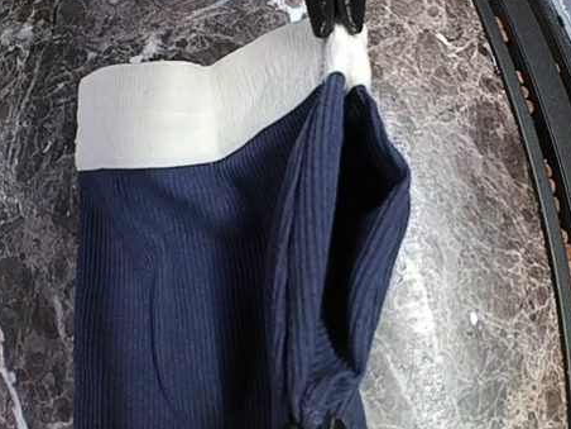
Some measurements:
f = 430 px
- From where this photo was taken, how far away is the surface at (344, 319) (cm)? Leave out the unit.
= 9.8
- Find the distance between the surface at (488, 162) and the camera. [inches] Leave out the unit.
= 6.9
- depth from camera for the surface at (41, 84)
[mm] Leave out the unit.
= 182
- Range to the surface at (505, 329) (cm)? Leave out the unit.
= 15.6
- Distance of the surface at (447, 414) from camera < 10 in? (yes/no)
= Yes
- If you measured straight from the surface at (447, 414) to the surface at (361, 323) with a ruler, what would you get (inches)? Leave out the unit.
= 3.4
